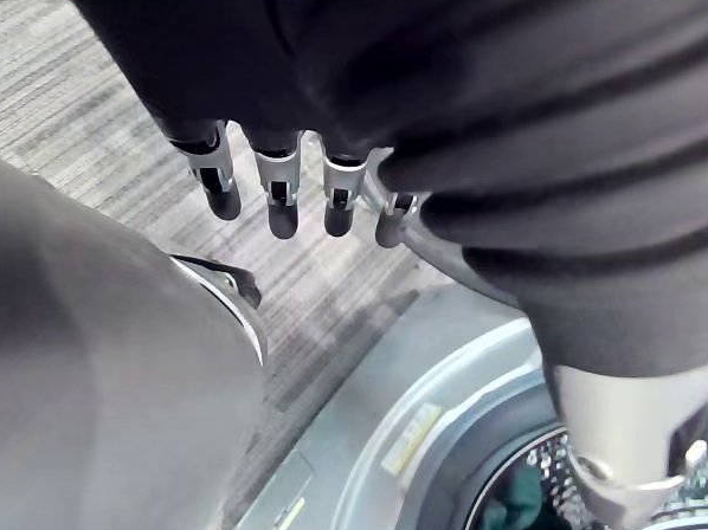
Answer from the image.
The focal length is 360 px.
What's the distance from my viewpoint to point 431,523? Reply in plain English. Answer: Maybe 30.5 centimetres.
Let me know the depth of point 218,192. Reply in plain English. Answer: Its depth is about 16.5 centimetres.
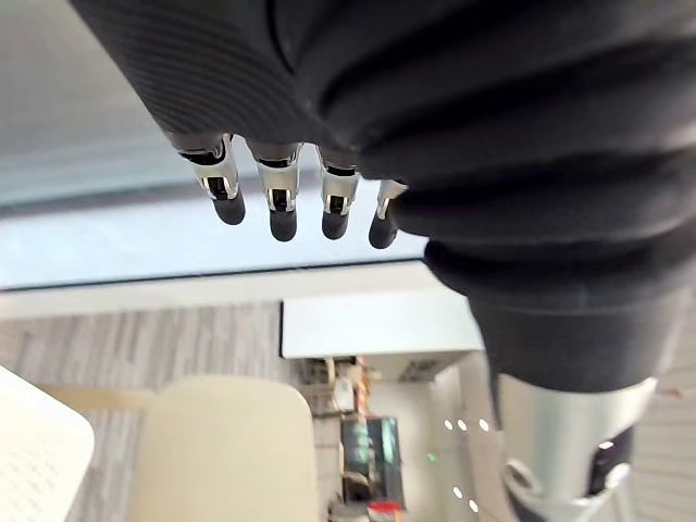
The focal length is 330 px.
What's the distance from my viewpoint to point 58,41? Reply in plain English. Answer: Maybe 25.1 centimetres.
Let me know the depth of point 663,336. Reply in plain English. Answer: Its depth is about 7.6 centimetres.
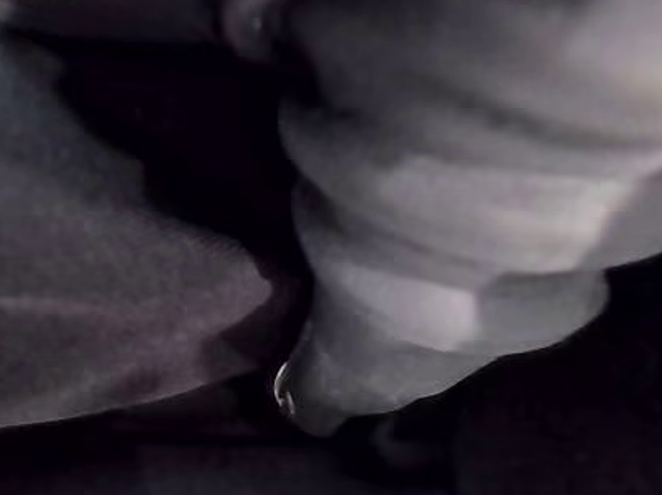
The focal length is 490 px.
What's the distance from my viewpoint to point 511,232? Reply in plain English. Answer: Maybe 6.6 centimetres.
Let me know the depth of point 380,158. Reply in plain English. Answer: Its depth is about 6.5 centimetres.
